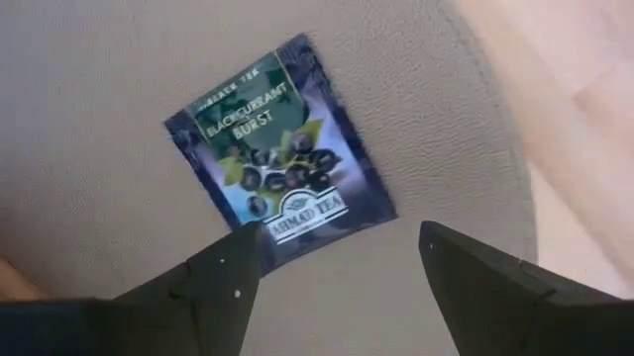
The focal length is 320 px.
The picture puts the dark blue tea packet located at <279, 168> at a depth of 5.0 inches.
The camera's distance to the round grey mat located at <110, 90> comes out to 5.2 inches.
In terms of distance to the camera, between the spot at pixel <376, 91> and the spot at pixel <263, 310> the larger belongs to the spot at pixel <263, 310>.
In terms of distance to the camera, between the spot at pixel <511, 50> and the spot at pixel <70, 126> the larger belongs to the spot at pixel <70, 126>.
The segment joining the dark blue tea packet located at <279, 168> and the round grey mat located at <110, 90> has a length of 3.1 inches.
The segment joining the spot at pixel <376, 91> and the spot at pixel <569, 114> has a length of 2.6 inches.
